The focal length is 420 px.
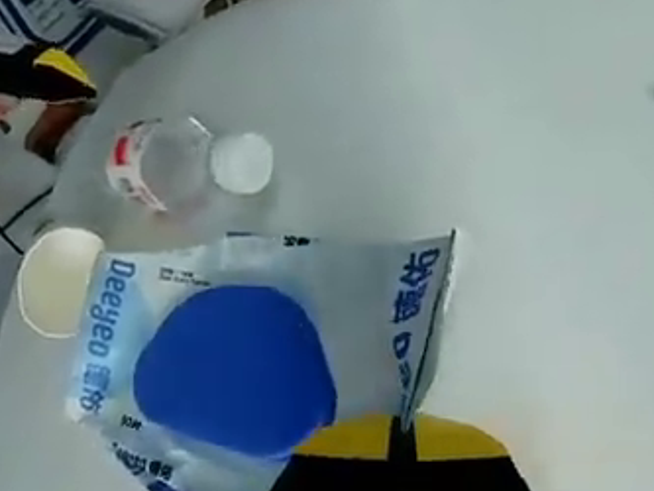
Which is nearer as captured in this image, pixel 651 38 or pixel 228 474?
pixel 228 474

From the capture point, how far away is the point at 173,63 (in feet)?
1.580

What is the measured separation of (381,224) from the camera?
0.620 ft

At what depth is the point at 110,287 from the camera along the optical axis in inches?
8.76

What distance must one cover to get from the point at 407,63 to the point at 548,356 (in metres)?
0.208

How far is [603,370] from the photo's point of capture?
113mm

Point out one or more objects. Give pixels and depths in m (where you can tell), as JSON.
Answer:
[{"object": "clear bottle", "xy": [160, 162]}, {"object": "paper cup", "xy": [55, 281], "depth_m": 0.221}, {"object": "wipes packet", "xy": [242, 370], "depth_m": 0.169}, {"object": "white tabletop", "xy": [566, 165], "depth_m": 0.161}]

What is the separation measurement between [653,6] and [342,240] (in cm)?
28.1

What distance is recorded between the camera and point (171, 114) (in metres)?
0.374

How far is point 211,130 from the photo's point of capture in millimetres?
314

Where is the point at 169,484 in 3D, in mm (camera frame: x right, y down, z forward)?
(-74, 106, 155)

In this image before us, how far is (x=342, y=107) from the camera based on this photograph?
0.255m

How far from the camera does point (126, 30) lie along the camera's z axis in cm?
136.1

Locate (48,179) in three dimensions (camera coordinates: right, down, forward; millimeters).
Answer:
(-371, -79, 450)

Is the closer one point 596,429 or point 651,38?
point 596,429

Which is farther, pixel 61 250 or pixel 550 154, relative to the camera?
pixel 61 250

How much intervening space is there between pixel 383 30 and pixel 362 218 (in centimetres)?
18.9

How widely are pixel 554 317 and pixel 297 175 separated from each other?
157 millimetres
